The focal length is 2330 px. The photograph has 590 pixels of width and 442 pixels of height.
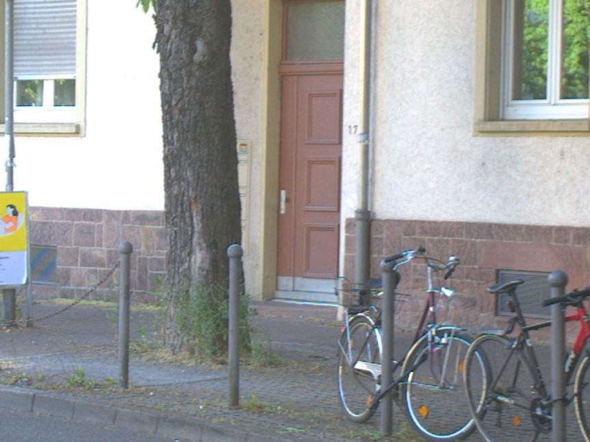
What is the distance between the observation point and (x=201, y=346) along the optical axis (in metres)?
17.9

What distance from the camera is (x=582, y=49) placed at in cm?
2392

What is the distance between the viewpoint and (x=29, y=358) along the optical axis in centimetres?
1854

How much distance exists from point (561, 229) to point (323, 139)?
13.1 feet

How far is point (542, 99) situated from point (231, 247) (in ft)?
13.3

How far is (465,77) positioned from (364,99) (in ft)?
4.05

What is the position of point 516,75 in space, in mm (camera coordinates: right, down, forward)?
(1926, -1252, 20409)

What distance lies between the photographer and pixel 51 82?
83.7 ft

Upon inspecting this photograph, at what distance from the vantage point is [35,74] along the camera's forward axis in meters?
25.2

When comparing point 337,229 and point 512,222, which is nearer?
point 512,222

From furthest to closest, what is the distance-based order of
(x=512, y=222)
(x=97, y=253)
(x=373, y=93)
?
(x=97, y=253) > (x=373, y=93) > (x=512, y=222)

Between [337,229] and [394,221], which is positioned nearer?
[394,221]

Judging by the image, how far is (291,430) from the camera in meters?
14.1

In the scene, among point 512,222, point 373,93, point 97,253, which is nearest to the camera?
point 512,222

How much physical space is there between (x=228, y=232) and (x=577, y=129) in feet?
11.3

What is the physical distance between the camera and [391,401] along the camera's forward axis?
46.3ft

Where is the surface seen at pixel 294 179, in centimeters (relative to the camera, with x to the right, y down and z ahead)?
(-1, -42, 2336)

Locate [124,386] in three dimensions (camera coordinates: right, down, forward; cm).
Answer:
(-120, 116, 1641)

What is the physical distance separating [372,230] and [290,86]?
2349 millimetres

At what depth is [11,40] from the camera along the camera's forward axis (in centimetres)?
2518

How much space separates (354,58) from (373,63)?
151cm

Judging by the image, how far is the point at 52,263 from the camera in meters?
25.2
